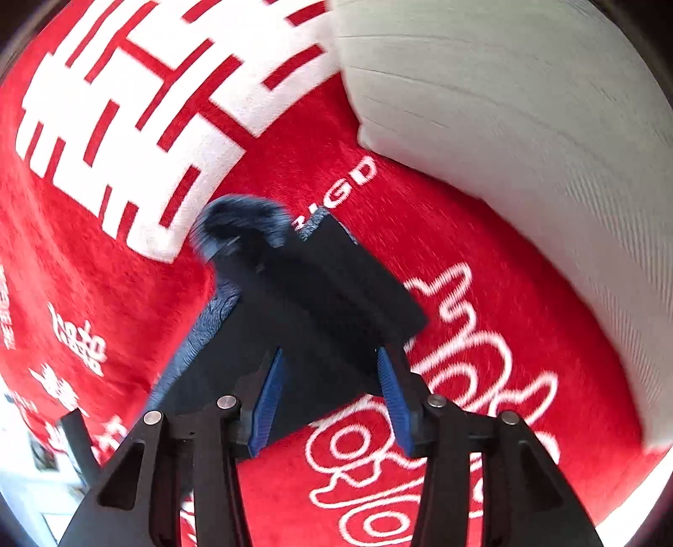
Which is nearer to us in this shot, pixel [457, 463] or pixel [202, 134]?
pixel [457, 463]
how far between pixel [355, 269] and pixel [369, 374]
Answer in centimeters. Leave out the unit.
7.1
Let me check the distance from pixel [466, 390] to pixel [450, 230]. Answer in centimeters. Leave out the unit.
10.3
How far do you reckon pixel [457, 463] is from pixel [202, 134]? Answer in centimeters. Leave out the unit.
29.6
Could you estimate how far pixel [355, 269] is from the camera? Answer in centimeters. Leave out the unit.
17.9
